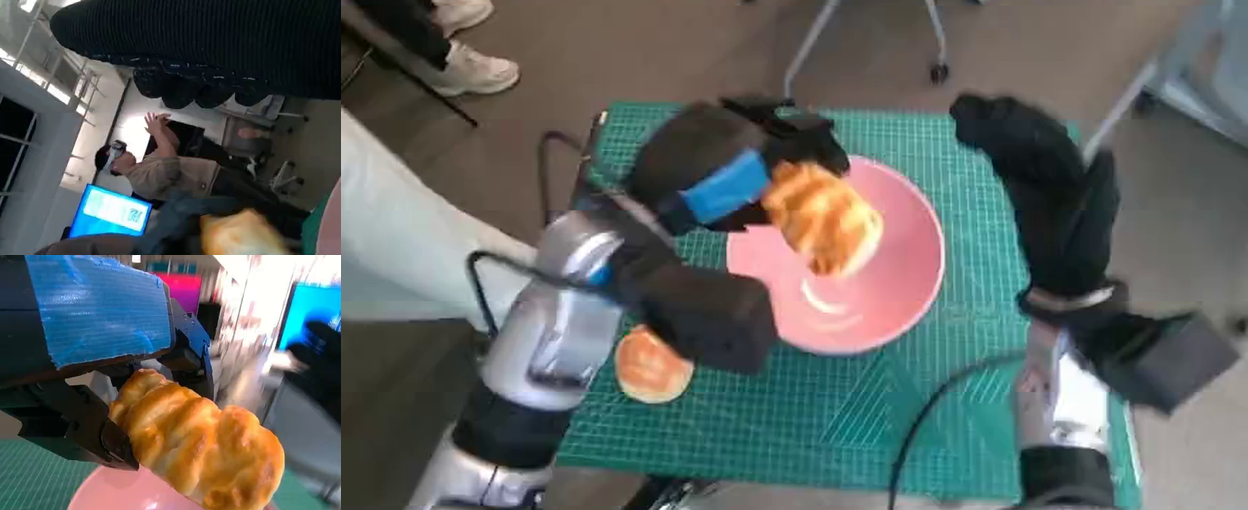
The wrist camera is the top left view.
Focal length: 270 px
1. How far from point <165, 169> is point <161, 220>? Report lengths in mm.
Just about 1185mm.
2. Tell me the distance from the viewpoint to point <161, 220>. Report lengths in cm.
It's 25cm away.
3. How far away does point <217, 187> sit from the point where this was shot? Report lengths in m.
It's roughly 1.42m from the lens.
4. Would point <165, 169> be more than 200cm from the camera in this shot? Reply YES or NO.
NO
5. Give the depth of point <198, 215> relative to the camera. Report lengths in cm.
Looks like 24cm.
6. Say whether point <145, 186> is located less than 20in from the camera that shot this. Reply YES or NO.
NO
